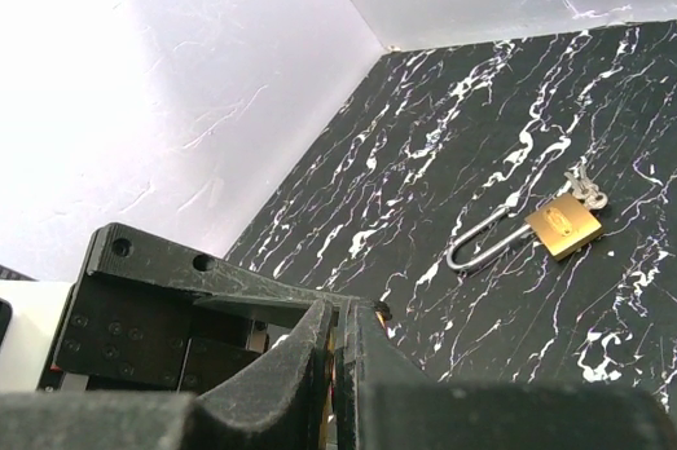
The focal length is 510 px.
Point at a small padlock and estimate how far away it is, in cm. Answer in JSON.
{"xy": [565, 225], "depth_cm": 42.6}
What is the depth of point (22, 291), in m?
0.20
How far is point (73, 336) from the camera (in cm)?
19.9
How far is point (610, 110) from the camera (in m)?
0.50
